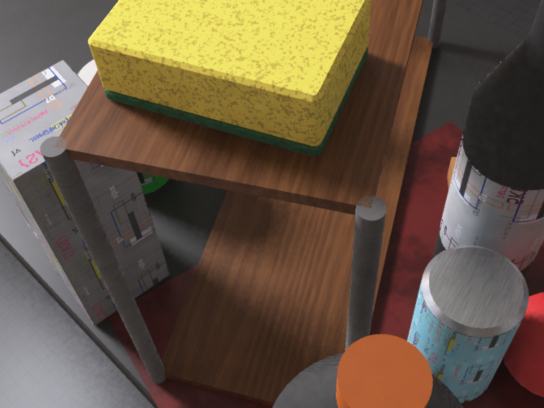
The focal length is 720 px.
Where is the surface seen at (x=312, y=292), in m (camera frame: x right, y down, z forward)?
(0.033, 0.072, 0.593)

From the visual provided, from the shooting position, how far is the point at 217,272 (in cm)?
60.8

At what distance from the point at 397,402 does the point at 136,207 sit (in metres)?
0.336

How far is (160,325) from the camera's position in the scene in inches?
23.24

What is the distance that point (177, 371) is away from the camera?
0.559 metres

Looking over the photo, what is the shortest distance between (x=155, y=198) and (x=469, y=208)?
0.957 ft

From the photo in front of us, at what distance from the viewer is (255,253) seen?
617 millimetres

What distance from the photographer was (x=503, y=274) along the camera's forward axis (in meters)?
0.464

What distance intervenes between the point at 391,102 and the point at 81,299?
31.9 cm

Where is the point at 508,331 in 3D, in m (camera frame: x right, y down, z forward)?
(0.145, 0.078, 0.447)

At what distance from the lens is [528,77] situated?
0.419m

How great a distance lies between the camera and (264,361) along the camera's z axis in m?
0.560

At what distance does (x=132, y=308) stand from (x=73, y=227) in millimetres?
76

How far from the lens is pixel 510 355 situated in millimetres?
517

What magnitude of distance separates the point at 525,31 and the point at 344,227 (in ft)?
4.434

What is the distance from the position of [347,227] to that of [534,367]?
19.3 centimetres

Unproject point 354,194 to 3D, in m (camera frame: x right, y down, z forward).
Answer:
(0.036, -0.004, 0.313)

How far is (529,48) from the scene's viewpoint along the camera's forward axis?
1.364 ft
